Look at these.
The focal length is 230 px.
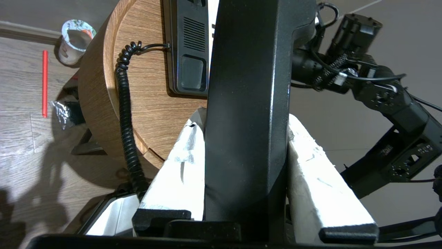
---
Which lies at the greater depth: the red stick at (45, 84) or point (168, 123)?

red stick at (45, 84)

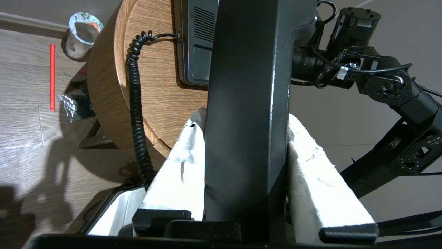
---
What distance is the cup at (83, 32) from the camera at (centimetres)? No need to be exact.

68

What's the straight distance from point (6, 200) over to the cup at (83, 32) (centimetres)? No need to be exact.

54

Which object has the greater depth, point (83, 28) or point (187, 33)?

point (83, 28)

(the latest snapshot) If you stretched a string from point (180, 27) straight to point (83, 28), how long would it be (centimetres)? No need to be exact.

49

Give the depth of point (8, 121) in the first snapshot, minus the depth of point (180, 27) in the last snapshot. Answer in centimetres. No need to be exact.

30

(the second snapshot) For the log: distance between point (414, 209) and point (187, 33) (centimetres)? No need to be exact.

86

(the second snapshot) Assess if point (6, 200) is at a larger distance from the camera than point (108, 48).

yes

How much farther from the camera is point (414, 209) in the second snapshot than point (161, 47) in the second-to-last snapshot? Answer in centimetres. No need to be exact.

31

